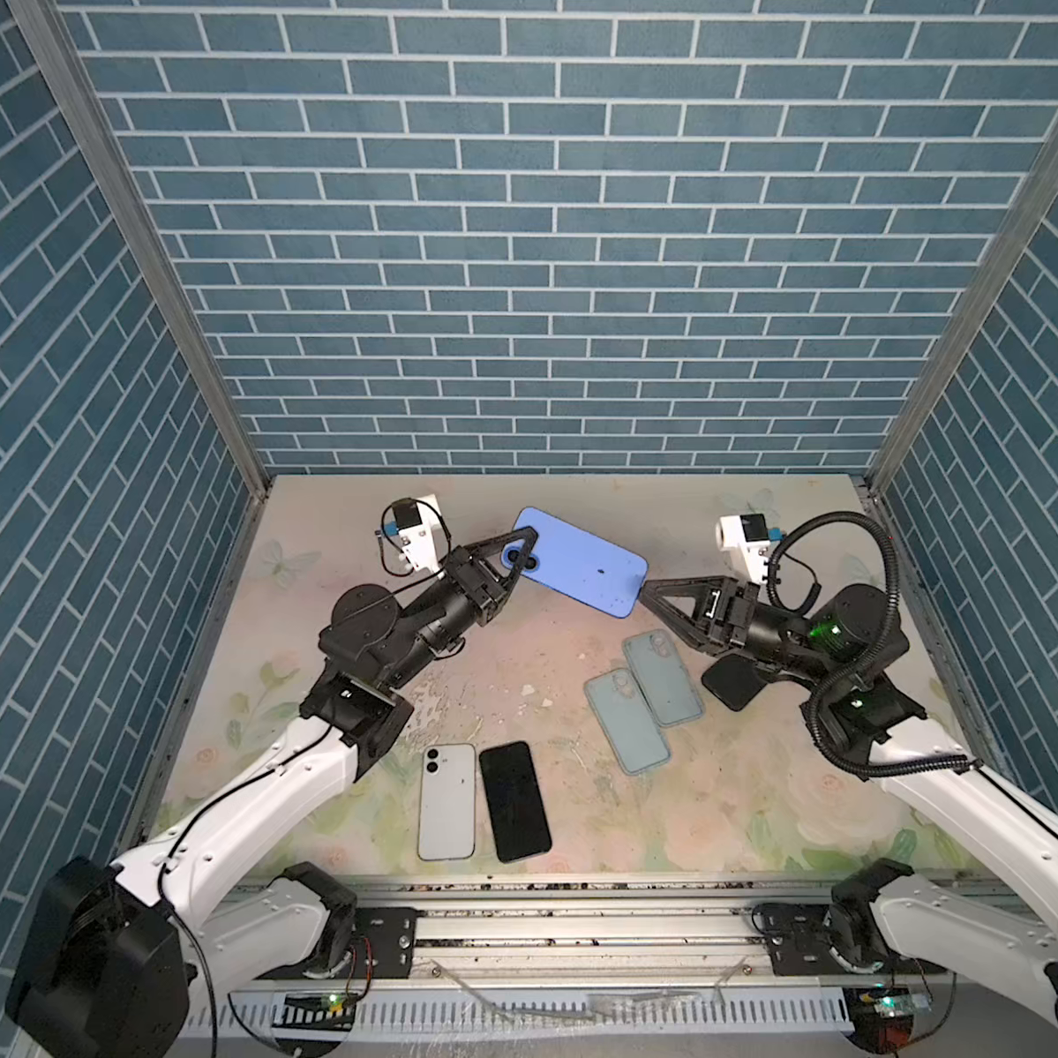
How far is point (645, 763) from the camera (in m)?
0.892
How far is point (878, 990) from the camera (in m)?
0.741
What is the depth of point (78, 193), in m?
0.799
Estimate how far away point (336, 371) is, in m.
1.087
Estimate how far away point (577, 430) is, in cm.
118.9
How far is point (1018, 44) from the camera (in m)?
0.749
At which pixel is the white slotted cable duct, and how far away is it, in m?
(592, 1011), 0.715 m
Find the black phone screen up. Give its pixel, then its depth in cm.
(509, 775), 89.3 cm
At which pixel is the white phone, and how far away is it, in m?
(447, 773), 0.884 m
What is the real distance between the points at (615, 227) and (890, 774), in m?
0.750
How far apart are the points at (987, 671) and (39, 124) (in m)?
1.434
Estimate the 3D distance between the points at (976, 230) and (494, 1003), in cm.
117.3
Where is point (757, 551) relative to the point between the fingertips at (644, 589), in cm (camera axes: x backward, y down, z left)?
-1.2, -3.9, -11.9
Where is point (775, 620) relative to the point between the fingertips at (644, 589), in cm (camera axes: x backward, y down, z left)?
3.4, 2.7, -12.0
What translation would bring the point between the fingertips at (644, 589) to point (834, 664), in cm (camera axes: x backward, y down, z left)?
8.2, 6.0, -15.6
